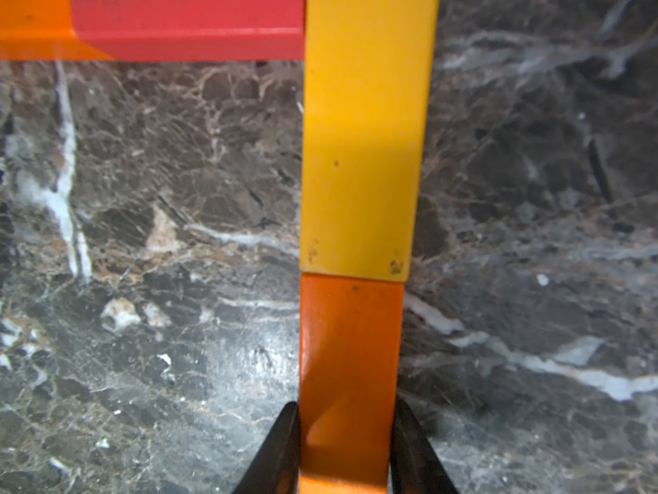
Give the 3D distance separating the spot at pixel (371,285) and the spot at pixel (293,382).
0.05 metres
I want to know how far the spot at pixel (629,242) is from the spot at pixel (513,343).
0.04 metres
What's the camera's distance to the spot at pixel (629,242)?
0.07 metres
